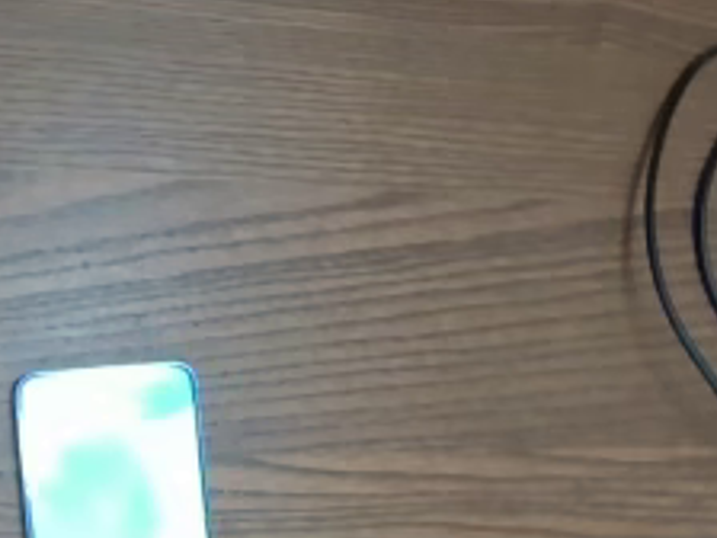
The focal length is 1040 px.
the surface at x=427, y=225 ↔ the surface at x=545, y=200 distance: 0.067 m
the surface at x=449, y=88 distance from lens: 0.521 m
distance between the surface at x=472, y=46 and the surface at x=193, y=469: 0.247 m
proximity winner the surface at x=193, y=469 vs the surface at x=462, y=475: the surface at x=193, y=469
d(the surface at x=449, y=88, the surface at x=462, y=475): 0.182 m
